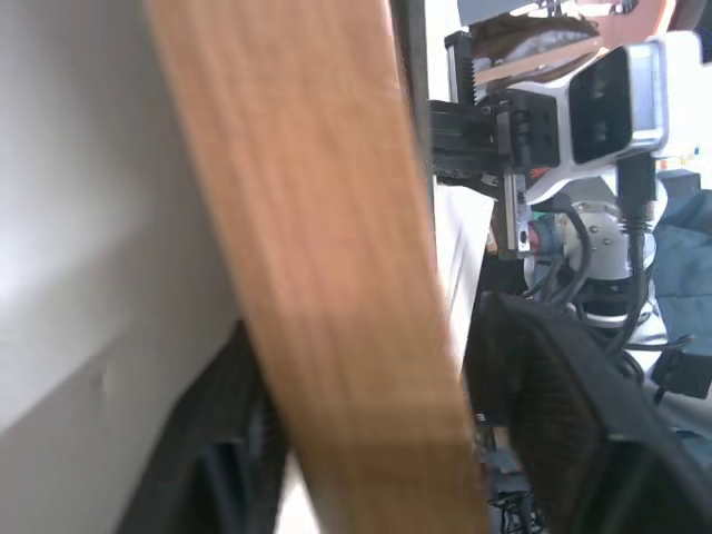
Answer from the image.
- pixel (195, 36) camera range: 5.9 cm
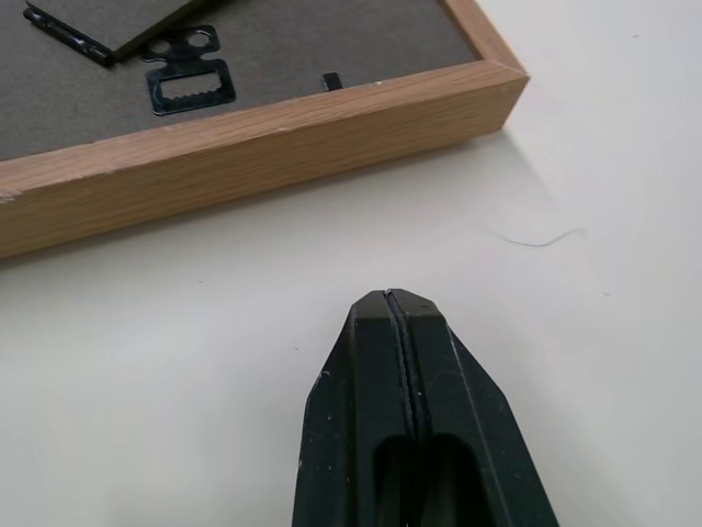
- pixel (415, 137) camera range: 12.7 cm
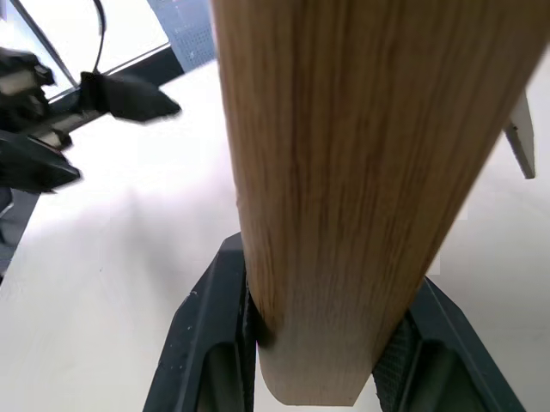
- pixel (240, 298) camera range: 6.1 cm
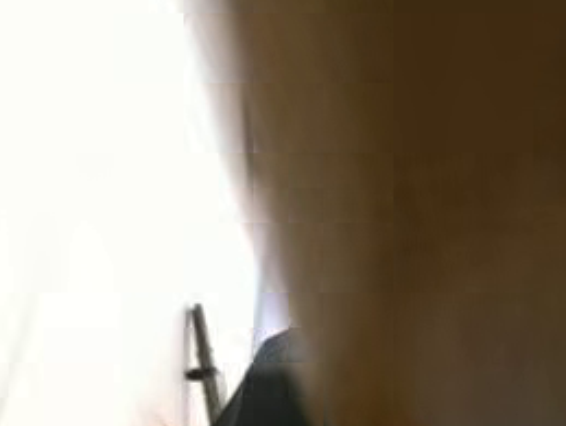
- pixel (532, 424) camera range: 5.3 cm
